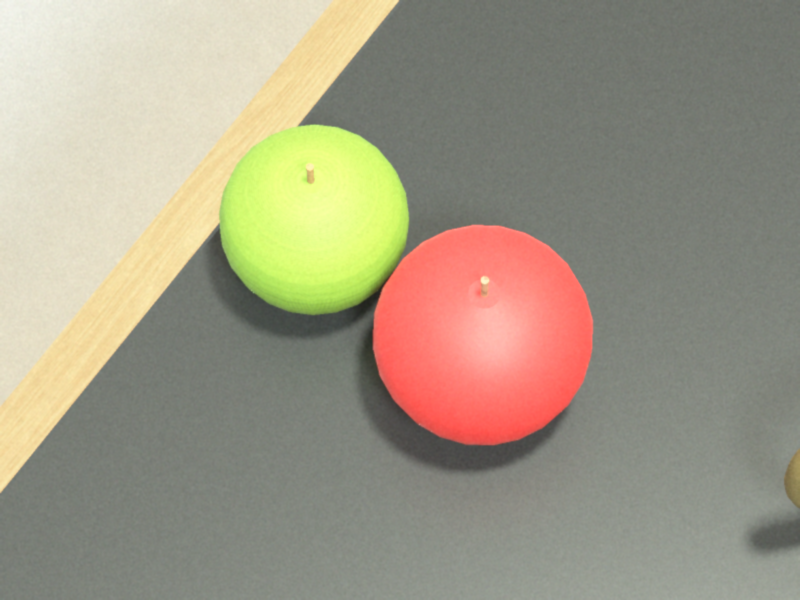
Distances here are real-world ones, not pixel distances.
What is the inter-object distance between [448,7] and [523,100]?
4.4 cm

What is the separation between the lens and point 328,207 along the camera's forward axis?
1.00 meters

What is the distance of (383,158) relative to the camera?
3.367 feet

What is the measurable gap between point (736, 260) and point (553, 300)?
0.10m

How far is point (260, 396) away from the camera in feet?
3.40

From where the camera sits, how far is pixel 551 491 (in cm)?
102.4

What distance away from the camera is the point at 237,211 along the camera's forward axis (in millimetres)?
1013

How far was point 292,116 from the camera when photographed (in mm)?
2142

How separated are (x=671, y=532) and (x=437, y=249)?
0.392 ft

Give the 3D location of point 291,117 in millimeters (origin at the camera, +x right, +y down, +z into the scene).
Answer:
(-73, -123, 2142)

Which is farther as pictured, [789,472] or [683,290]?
[683,290]

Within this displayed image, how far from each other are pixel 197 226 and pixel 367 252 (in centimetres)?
110.7

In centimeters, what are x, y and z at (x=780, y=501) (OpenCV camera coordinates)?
(12.2, 6.5, 102.1)

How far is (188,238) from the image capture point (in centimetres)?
210.6

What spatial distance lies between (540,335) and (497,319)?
0.01 metres

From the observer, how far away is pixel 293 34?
7.042ft

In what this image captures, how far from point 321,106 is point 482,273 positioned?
0.12m

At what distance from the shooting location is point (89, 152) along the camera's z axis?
6.376 ft

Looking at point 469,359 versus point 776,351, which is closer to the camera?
point 469,359

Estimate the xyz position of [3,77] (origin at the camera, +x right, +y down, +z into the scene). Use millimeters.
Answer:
(-220, -124, 1768)
